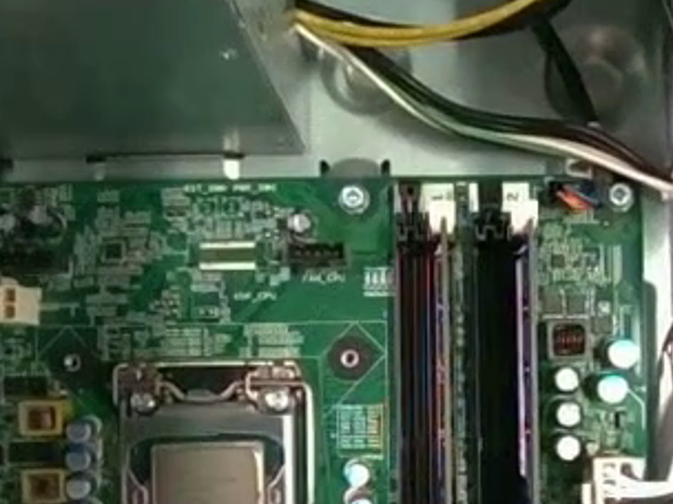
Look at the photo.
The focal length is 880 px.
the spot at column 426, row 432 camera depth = 226 millimetres
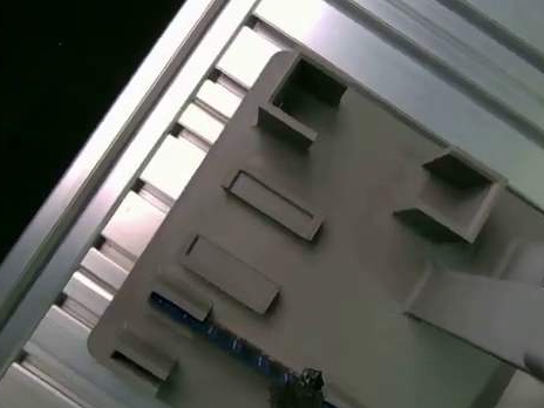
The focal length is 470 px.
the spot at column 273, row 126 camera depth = 250 millimetres
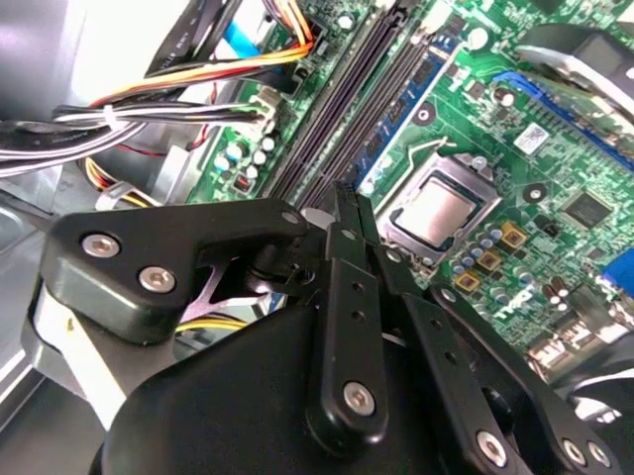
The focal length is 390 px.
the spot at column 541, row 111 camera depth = 185 millimetres
